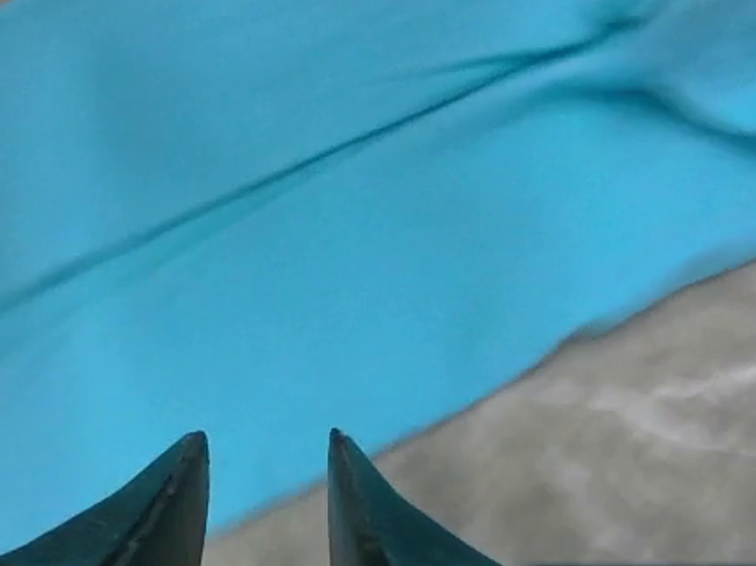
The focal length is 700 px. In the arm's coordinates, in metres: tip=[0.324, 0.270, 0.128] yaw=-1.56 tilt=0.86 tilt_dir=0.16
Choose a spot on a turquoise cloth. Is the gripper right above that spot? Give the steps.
Turquoise cloth: pixel (259, 196)
Where the gripper would land: (329, 405)
Gap right in the image: about -0.026 m
Gap up in the image: about 0.078 m
Image right, in the arm's axes = (cos(yaw), sin(yaw)) = (cos(-1.56), sin(-1.56)) = (0.011, -1.000)
Image up, in the arm's axes = (-sin(yaw), cos(yaw)) = (1.000, 0.011)
Move = gap right * image right + gap up * image up = -0.026 * (0.011, -1.000) + 0.078 * (1.000, 0.011) = (0.078, 0.027) m
Goal = tip + move = (0.324, 0.270) + (0.078, 0.027) = (0.402, 0.297) m
Distance to move = sqrt(0.078^2 + 0.027^2) = 0.083 m
Lined up (within 0.02 m)? 0.083 >= 0.02, so no
